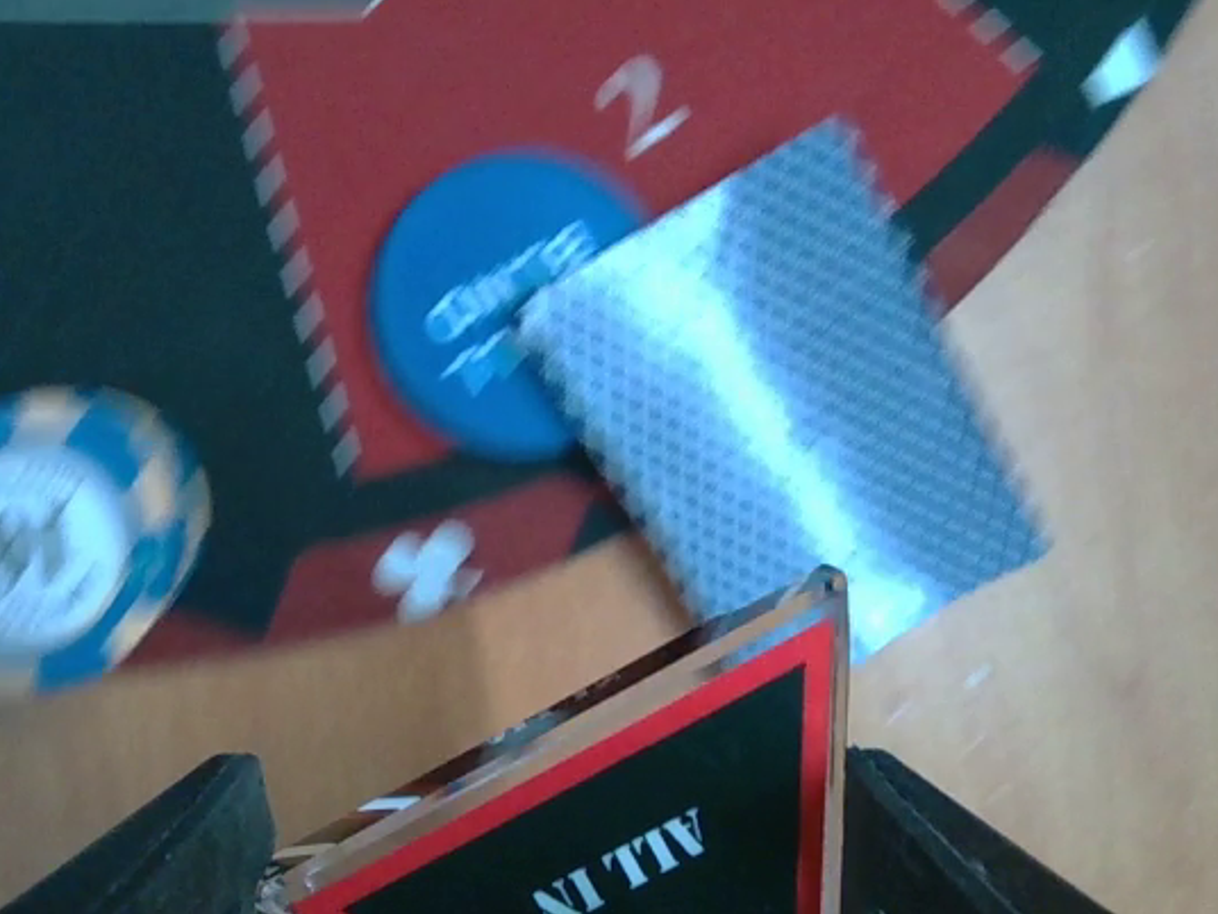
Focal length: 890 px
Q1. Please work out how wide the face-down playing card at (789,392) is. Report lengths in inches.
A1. 2.4 inches.

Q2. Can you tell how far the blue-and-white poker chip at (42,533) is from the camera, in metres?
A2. 0.123 metres.

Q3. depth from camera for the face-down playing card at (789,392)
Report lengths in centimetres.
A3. 15.0 centimetres.

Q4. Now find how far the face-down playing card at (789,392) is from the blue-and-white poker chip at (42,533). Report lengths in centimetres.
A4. 11.7 centimetres.

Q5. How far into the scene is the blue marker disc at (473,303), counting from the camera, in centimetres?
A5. 14.4 centimetres.

